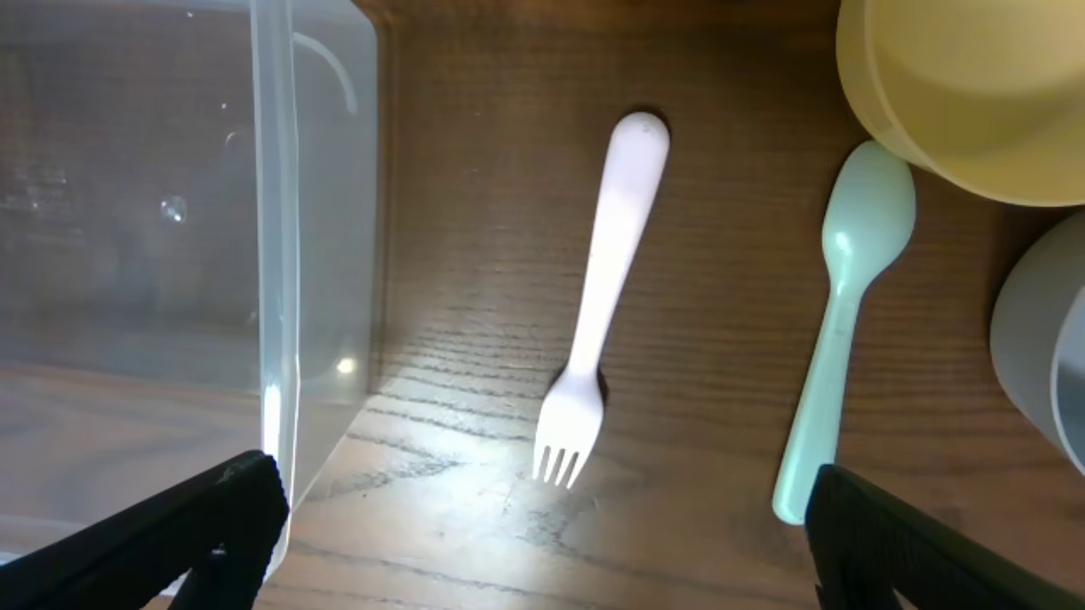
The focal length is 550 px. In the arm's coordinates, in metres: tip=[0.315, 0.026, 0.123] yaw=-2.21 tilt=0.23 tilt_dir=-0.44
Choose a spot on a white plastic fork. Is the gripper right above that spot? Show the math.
White plastic fork: pixel (597, 290)
Spot straight below the gripper: (554, 323)
Offset right in the image ~ 0.016 m
Offset up in the image ~ 0.015 m
Image right, in the arm's axes = (cos(yaw), sin(yaw)) = (cos(-2.21), sin(-2.21)) = (-0.597, -0.803)
Image up, in the arm's axes = (-sin(yaw), cos(yaw)) = (0.803, -0.597)
Move = offset right * image right + offset up * image up = 0.016 * (-0.597, -0.803) + 0.015 * (0.803, -0.597) = (0.002, -0.022) m
Goal = tip + move = (0.315, 0.026) + (0.002, -0.022) = (0.317, 0.004) m
Distance to move = sqrt(0.002**2 + (-0.022)**2) = 0.022 m
Lined up (within 0.02 m)? 0.022 >= 0.02, so no
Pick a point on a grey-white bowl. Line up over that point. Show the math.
Grey-white bowl: pixel (1048, 366)
Spot straight below the gripper: (554, 323)
Offset right in the image ~ 0.158 m
Offset up in the image ~ 0.000 m
Image right, in the arm's axes = (cos(yaw), sin(yaw)) = (cos(-2.21), sin(-2.21)) = (-0.597, -0.803)
Image up, in the arm's axes = (-sin(yaw), cos(yaw)) = (0.803, -0.597)
Move = offset right * image right + offset up * image up = 0.158 * (-0.597, -0.803) + 0.000 * (0.803, -0.597) = (-0.094, -0.127) m
Goal = tip + move = (0.315, 0.026) + (-0.094, -0.127) = (0.221, -0.101) m
Distance to move = sqrt((-0.094)**2 + (-0.127)**2) = 0.158 m
Lined up already (within 0.02 m)? 0.158 >= 0.02, so no
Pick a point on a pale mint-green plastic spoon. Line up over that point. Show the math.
Pale mint-green plastic spoon: pixel (843, 322)
Spot straight below the gripper: (554, 323)
Offset right in the image ~ 0.113 m
Offset up in the image ~ 0.004 m
Image right, in the arm's axes = (cos(yaw), sin(yaw)) = (cos(-2.21), sin(-2.21)) = (-0.597, -0.803)
Image up, in the arm's axes = (-sin(yaw), cos(yaw)) = (0.803, -0.597)
Move = offset right * image right + offset up * image up = 0.113 * (-0.597, -0.803) + 0.004 * (0.803, -0.597) = (-0.064, -0.093) m
Goal = tip + move = (0.315, 0.026) + (-0.064, -0.093) = (0.251, -0.067) m
Distance to move = sqrt((-0.064)**2 + (-0.093)**2) = 0.113 m
Lined up already (within 0.02 m)? 0.113 >= 0.02, so no
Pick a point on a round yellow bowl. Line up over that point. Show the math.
Round yellow bowl: pixel (967, 85)
Spot straight below the gripper: (554, 323)
Offset right in the image ~ 0.148 m
Offset up in the image ~ 0.093 m
Image right, in the arm's axes = (cos(yaw), sin(yaw)) = (cos(-2.21), sin(-2.21)) = (-0.597, -0.803)
Image up, in the arm's axes = (-sin(yaw), cos(yaw)) = (0.803, -0.597)
Move = offset right * image right + offset up * image up = 0.148 * (-0.597, -0.803) + 0.093 * (0.803, -0.597) = (-0.014, -0.174) m
Goal = tip + move = (0.315, 0.026) + (-0.014, -0.174) = (0.301, -0.148) m
Distance to move = sqrt((-0.014)**2 + (-0.174)**2) = 0.175 m
Lined up already (within 0.02 m)? 0.175 >= 0.02, so no
